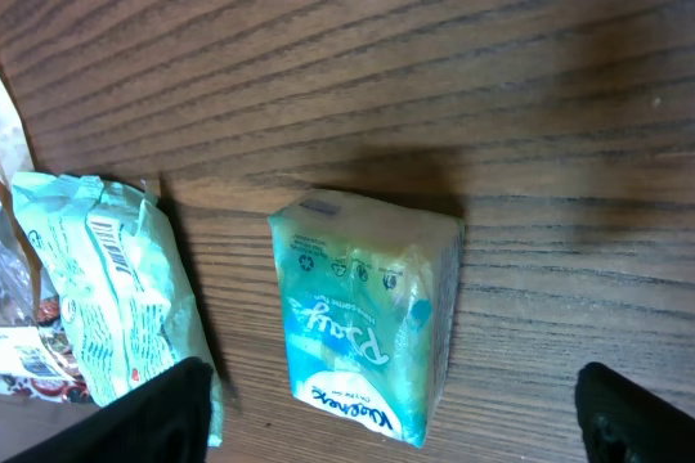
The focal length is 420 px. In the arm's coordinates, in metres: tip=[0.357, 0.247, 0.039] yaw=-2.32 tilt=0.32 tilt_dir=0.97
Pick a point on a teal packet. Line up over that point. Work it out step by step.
Teal packet: at (366, 251)
Going straight down, the gripper lands at: (425, 333)
Gap right in the image ≈ -0.016 m
Gap up in the image ≈ 0.021 m
Image right, in the arm's axes = (cos(yaw), sin(yaw)) = (cos(-2.32), sin(-2.32)) = (-0.681, -0.732)
Image up, in the arm's axes = (-sin(yaw), cos(yaw)) = (0.732, -0.681)
Move = gap right × image right + gap up × image up = -0.016 × (-0.681, -0.732) + 0.021 × (0.732, -0.681) = (0.026, -0.003) m
Goal = tip + move = (0.357, 0.247) + (0.026, -0.003) = (0.383, 0.244) m
Distance to move = √(0.026² + (-0.003)²) = 0.026 m
Lined up to begin with (within 0.02 m)? 0.026 ≥ 0.02, so no
